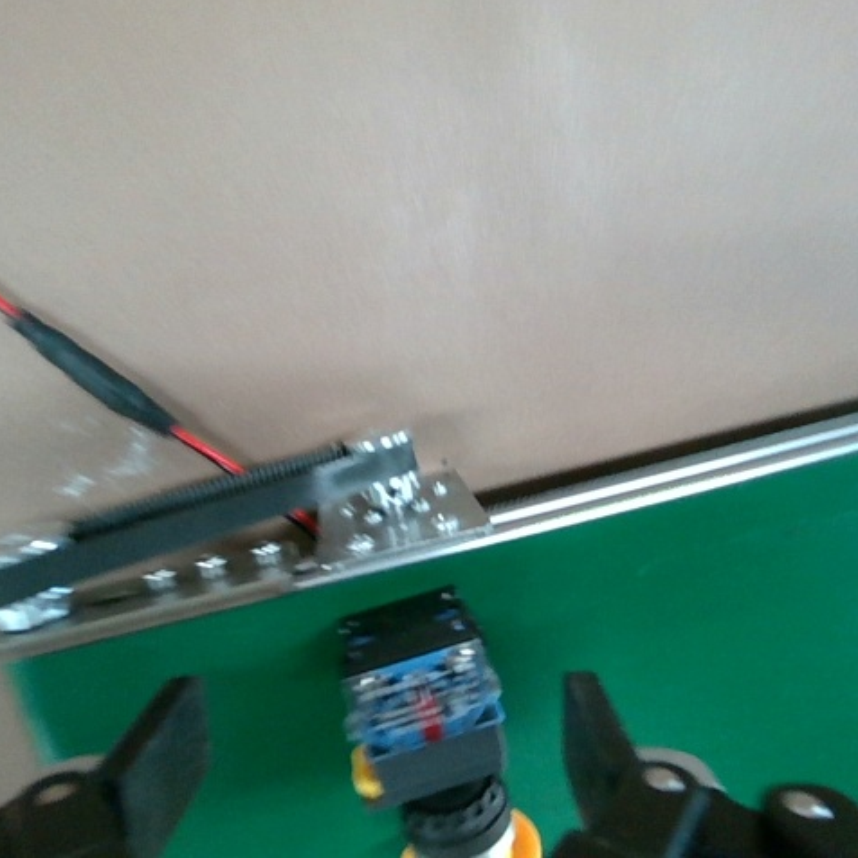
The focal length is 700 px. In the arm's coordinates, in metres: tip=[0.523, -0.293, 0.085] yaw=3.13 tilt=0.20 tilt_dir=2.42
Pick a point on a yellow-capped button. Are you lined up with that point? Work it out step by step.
Yellow-capped button: at (420, 705)
Going straight down, the gripper lands at: (387, 697)
Offset right in the image ≈ 0.007 m
Offset up in the image ≈ -0.001 m
Image right, in the arm's axes = (cos(yaw), sin(yaw)) = (cos(3.13), sin(3.13)) = (-1.000, 0.012)
Image up, in the arm's axes = (-sin(yaw), cos(yaw)) = (-0.012, -1.000)
Move = offset right * image right + offset up * image up = 0.007 * (-1.000, 0.012) + (-0.001) * (-0.012, -1.000) = (-0.007, 0.001) m
New position = tip + move = (0.523, -0.293) + (-0.007, 0.001) = (0.516, -0.292) m
Distance to move = sqrt((-0.007)^2 + 0.001^2) = 0.007 m
Lined up (within 0.02 m)? 0.007 < 0.02, so yes
